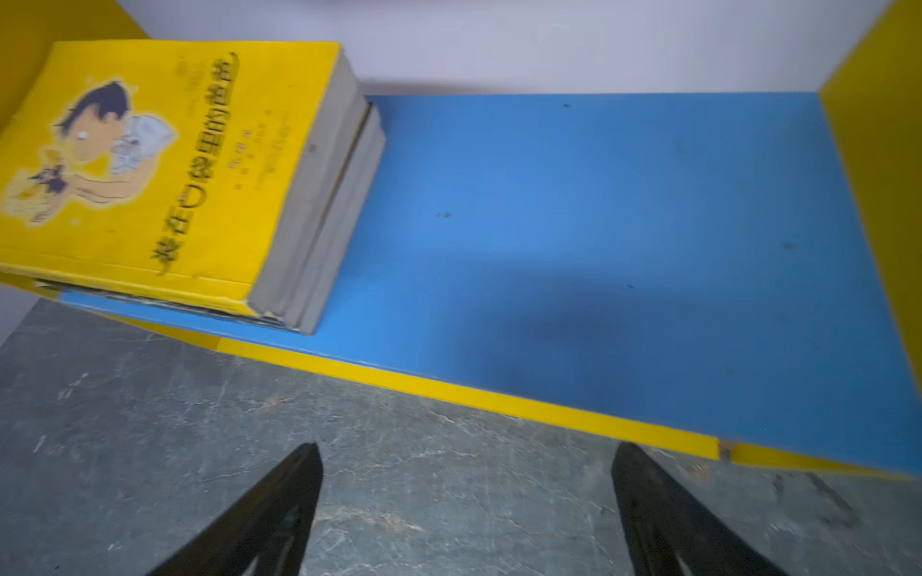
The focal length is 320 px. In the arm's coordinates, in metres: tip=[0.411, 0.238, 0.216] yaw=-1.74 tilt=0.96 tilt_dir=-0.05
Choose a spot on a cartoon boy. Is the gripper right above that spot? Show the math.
Cartoon boy: at (101, 128)
Where the gripper would land: (505, 460)
Gap right in the image ≈ -0.218 m
Gap up in the image ≈ 0.167 m
Image right, in the arm's axes = (cos(yaw), sin(yaw)) = (cos(-1.74), sin(-1.74)) = (-0.168, -0.986)
Image up, in the arm's axes = (-sin(yaw), cos(yaw)) = (0.986, -0.168)
Move = gap right · image right + gap up · image up = -0.218 · (-0.168, -0.986) + 0.167 · (0.986, -0.168) = (0.201, 0.187) m
Target = tip + move = (0.411, 0.238) + (0.201, 0.187) = (0.612, 0.425) m
Distance to move = √(0.201² + 0.187²) = 0.275 m
Lined up (within 0.02 m)? 0.275 ≥ 0.02, so no
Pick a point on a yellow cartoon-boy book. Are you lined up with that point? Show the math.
Yellow cartoon-boy book: at (151, 142)
Where the gripper would land: (505, 460)
Gap right in the image ≈ -0.178 m
Gap up in the image ≈ 0.151 m
Image right, in the arm's axes = (cos(yaw), sin(yaw)) = (cos(-1.74), sin(-1.74)) = (-0.168, -0.986)
Image up, in the arm's axes = (-sin(yaw), cos(yaw)) = (0.986, -0.168)
Move = gap right · image right + gap up · image up = -0.178 · (-0.168, -0.986) + 0.151 · (0.986, -0.168) = (0.179, 0.150) m
Target = tip + move = (0.411, 0.238) + (0.179, 0.150) = (0.590, 0.388) m
Distance to move = √(0.179² + 0.150²) = 0.234 m
Lined up (within 0.02 m)? 0.234 ≥ 0.02, so no
